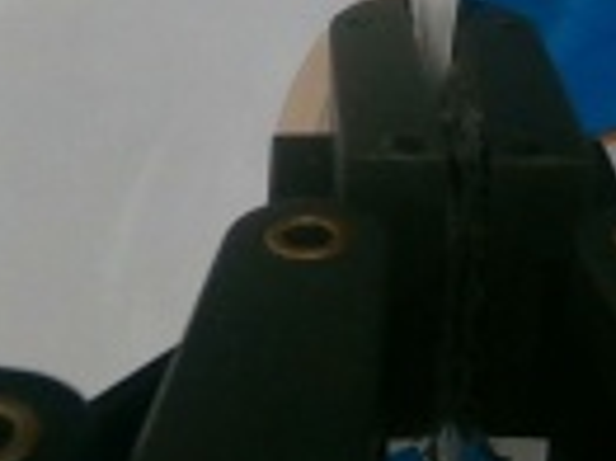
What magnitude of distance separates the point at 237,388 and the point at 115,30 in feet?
0.683

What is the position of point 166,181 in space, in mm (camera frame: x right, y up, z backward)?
(-35, 13, -255)

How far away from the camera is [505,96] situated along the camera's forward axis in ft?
0.312

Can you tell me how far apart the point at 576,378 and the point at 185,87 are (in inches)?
7.50

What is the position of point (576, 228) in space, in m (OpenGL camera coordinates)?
(0.022, 0.000, -0.083)

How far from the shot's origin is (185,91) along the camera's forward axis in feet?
0.845

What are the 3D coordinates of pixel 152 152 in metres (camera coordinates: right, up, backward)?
(-0.038, 0.020, -0.256)

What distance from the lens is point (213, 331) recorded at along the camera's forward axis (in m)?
0.070

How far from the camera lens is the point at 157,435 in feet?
0.200

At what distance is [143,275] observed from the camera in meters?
0.253

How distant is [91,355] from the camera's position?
25.1cm

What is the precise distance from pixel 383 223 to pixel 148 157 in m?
0.174

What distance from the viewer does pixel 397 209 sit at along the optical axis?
8.9 cm

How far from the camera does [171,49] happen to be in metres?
0.259

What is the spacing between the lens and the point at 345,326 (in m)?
0.070

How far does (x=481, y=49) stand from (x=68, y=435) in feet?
0.205
